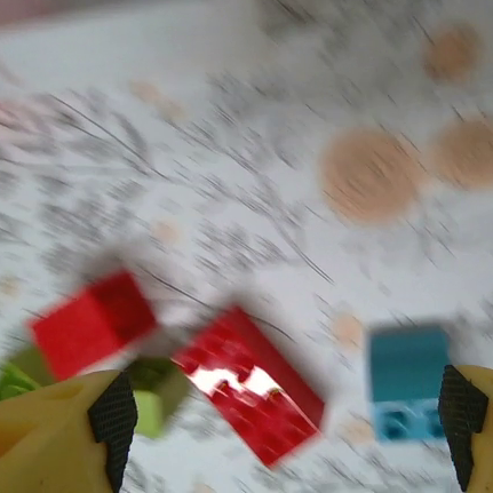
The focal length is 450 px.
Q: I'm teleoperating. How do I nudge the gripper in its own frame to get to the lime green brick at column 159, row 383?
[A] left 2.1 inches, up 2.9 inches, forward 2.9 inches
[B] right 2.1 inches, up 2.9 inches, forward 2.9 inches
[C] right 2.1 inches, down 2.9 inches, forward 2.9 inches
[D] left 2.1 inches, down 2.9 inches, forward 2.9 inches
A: [D] left 2.1 inches, down 2.9 inches, forward 2.9 inches
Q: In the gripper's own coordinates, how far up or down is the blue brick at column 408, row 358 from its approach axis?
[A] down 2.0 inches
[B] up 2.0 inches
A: [A] down 2.0 inches
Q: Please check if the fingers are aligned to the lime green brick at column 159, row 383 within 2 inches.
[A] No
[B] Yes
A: [A] No
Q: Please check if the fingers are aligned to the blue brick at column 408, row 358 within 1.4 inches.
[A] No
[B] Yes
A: [A] No
